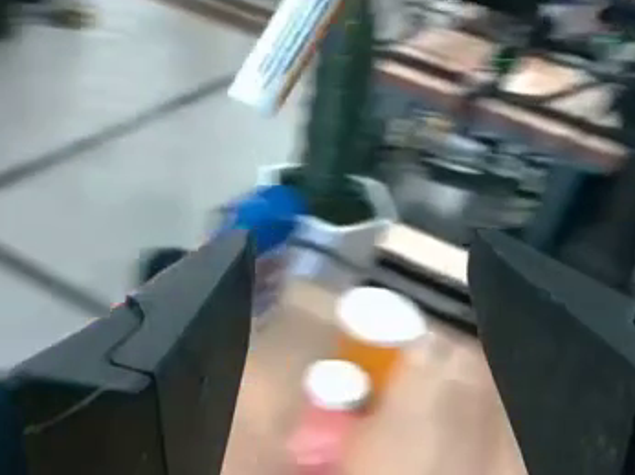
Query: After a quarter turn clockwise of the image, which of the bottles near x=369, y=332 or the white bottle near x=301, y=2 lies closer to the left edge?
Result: The bottles.
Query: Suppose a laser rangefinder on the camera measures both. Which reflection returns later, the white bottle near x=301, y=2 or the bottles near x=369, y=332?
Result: The bottles.
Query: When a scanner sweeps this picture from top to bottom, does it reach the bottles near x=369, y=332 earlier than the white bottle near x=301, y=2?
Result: No.
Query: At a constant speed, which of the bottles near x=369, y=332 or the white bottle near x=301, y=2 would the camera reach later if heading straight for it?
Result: The bottles.
